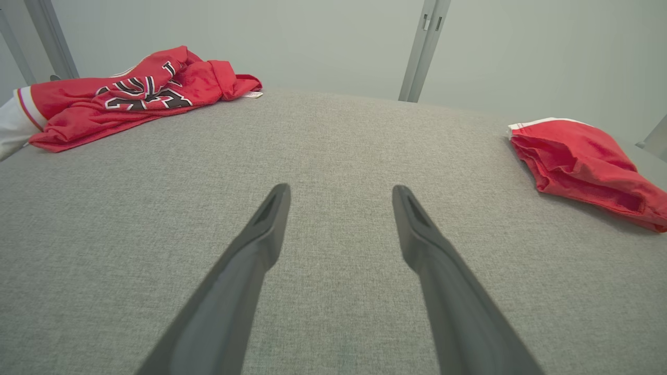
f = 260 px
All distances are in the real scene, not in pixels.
d(the spot at (100, 96), the spot at (312, 141)):
26.4 centimetres
the spot at (538, 178) to the spot at (284, 294) straight line:
31.2 centimetres
camera depth of the spot at (328, 241):
20.9 centimetres
true distance the spot at (337, 301) to the spot at (397, 106):
37.3 centimetres
more remote of the spot at (538, 178) and the spot at (284, 294):
the spot at (538, 178)
